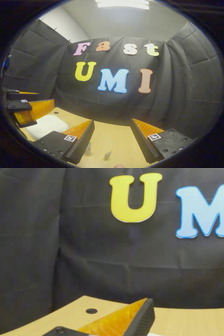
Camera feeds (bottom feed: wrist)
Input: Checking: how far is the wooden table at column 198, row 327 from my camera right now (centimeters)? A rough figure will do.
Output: 60 cm.
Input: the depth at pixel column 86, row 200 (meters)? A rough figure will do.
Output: 1.32 m.
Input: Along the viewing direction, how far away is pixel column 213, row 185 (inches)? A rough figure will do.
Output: 32 in.
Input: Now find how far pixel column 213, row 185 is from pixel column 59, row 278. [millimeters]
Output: 1519 mm.
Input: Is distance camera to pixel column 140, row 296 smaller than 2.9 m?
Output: Yep.
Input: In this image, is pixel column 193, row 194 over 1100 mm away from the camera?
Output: Nope.
